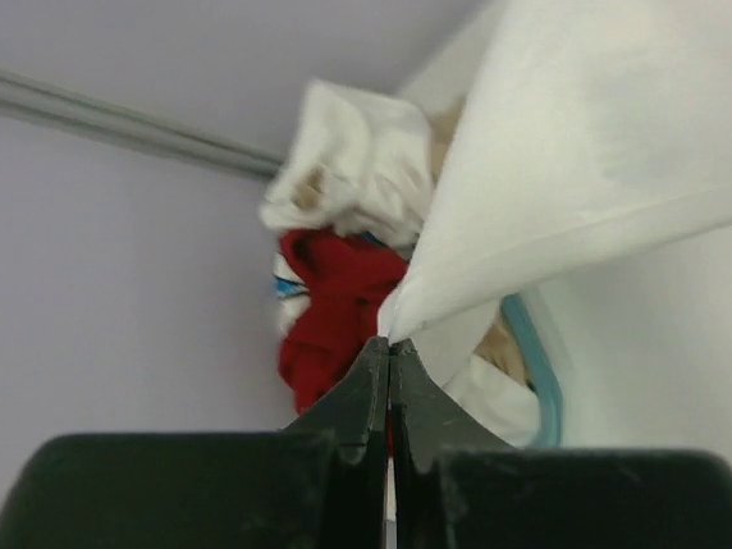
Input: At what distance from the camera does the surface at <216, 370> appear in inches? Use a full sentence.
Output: The camera is separated from the surface at <216, 370> by 19.6 inches.
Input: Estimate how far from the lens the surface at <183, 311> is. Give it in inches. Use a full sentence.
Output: The camera is separated from the surface at <183, 311> by 20.0 inches.
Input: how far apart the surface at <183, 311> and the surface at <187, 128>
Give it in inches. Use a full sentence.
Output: Between the surface at <183, 311> and the surface at <187, 128>, the distance is 9.3 inches.
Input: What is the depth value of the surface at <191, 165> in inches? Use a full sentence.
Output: The camera's distance to the surface at <191, 165> comes out to 24.6 inches.
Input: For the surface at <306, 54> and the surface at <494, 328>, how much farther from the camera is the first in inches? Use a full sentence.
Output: Seen from the camera, the surface at <306, 54> lies further off than the surface at <494, 328> by about 3.7 inches.
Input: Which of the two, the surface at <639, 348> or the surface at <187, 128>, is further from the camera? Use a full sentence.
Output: Between the surface at <639, 348> and the surface at <187, 128>, the more distant from the lens is the surface at <187, 128>.
